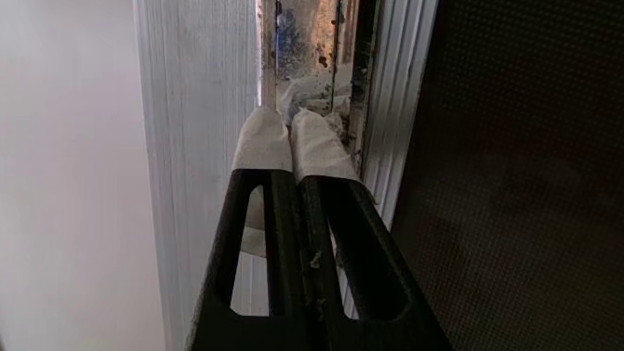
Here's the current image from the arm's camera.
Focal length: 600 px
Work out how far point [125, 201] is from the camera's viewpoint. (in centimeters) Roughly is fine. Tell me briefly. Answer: The z-distance from the camera to point [125, 201] is 56 cm.
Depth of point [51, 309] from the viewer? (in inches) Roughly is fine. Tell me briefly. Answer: The estimated depth of point [51, 309] from the camera is 32 in.
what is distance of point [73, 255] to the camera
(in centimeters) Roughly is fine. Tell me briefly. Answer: In this image, the depth of point [73, 255] is roughly 68 cm.
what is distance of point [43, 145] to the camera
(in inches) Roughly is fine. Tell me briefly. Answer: The depth of point [43, 145] is 23 in.
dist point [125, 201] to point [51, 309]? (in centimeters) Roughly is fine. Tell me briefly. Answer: distance from point [125, 201] to point [51, 309] is roughly 34 cm
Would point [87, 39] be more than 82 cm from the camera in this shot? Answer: no
